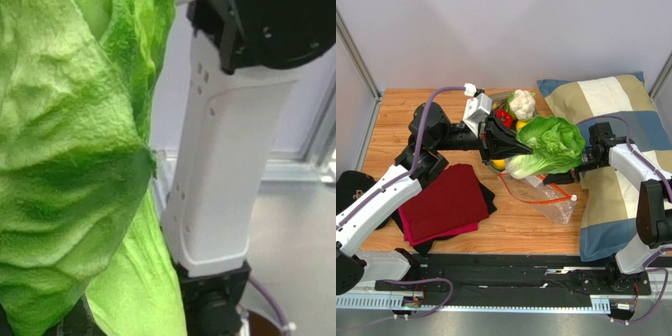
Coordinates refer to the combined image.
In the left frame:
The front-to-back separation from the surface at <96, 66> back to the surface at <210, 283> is 0.441 m.
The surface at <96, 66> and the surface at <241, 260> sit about 0.448 m from each other.
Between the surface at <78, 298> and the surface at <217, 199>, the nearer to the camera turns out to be the surface at <78, 298>.
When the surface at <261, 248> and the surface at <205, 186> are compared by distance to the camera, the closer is the surface at <205, 186>.
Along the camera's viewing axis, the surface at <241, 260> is 0.530 m out.
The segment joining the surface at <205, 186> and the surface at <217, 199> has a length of 0.017 m.
